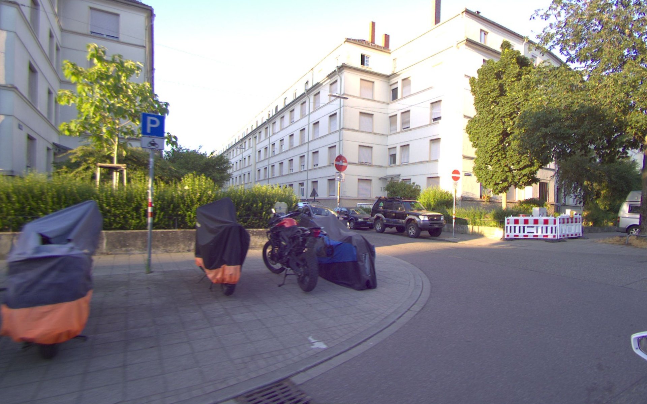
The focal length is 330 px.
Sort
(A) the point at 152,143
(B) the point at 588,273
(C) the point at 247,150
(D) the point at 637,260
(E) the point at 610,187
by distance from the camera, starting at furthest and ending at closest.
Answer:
(C) the point at 247,150 → (E) the point at 610,187 → (D) the point at 637,260 → (B) the point at 588,273 → (A) the point at 152,143

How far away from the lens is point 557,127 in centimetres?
1651

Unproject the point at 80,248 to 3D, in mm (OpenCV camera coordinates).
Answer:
(-2834, 496, 3832)

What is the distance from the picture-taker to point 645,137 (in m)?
14.9

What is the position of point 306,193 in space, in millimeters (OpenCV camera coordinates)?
(-2205, -1188, 36970)

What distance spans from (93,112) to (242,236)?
7.70 m

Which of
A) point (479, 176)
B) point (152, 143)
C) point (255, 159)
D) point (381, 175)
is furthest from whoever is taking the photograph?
point (255, 159)

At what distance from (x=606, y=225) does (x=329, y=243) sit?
25477 millimetres

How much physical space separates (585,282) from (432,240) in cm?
729

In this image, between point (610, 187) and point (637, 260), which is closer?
point (637, 260)

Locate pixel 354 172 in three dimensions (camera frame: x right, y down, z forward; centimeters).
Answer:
(267, -288, 3099)

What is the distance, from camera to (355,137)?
31.0m

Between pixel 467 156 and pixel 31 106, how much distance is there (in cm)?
2640

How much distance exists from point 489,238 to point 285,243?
12970mm

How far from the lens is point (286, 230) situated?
6.05m

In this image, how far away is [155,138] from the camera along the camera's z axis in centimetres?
647

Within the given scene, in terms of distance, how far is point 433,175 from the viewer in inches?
1086

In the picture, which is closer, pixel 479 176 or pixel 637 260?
pixel 637 260

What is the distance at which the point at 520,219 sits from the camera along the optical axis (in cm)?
1578

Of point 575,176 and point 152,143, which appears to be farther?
point 575,176

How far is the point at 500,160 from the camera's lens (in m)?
20.0

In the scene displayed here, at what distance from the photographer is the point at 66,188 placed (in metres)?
7.90

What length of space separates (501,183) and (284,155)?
28.4 m
